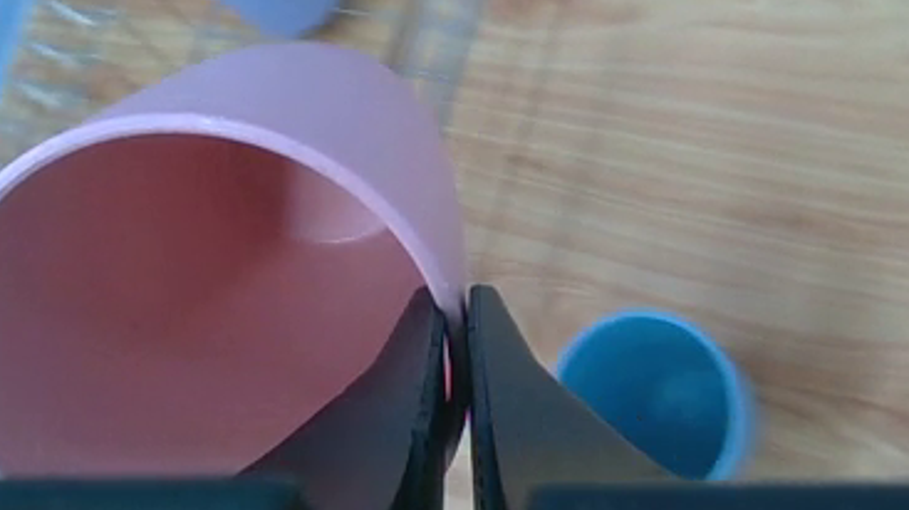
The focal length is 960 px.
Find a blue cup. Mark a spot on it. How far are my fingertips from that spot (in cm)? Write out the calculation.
Where the fingertips would meet: pixel (460, 310), depth ≈ 14.9 cm
Blue cup: pixel (645, 370), depth ≈ 42.4 cm
Forward = object depth − fingertip depth = 42.4 − 14.9 = 27.5 cm
Right of the fingertips ≈ 8.0 cm
Down from the fingertips ≈ 6.4 cm
Distance = √(forward² + right² + down²) = √(27.5² + 8.0² + 6.4²) = 29.3 cm
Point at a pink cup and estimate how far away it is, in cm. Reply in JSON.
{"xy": [189, 268], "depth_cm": 19.5}
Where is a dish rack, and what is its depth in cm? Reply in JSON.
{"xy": [50, 8], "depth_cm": 76.3}
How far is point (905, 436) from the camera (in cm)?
42.1
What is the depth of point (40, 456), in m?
0.150
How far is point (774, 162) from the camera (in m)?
0.478
